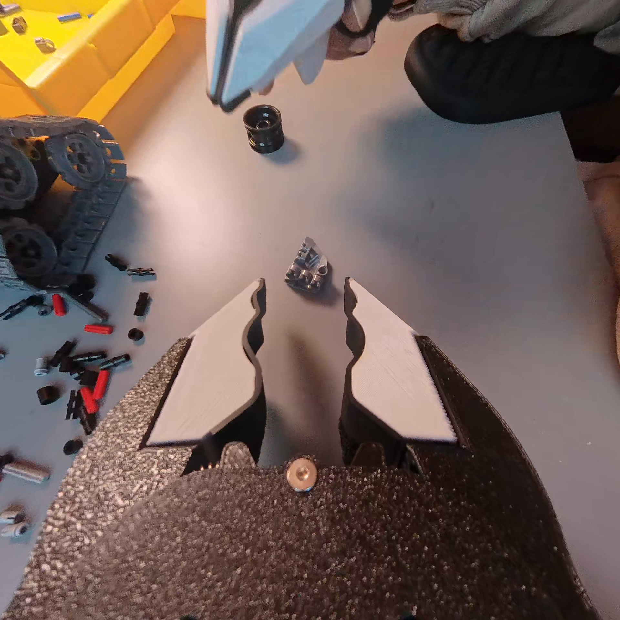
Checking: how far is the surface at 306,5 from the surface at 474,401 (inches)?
It comes to 6.0 inches.
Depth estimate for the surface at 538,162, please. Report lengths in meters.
It's roughly 0.208 meters from the lens.
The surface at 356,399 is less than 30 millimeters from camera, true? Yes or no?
No
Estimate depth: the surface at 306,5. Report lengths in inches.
I'd say 4.0 inches.
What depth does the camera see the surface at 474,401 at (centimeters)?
The surface at 474,401 sits about 7.2 centimeters away.
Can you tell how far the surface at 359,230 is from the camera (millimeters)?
I'd say 191 millimeters.
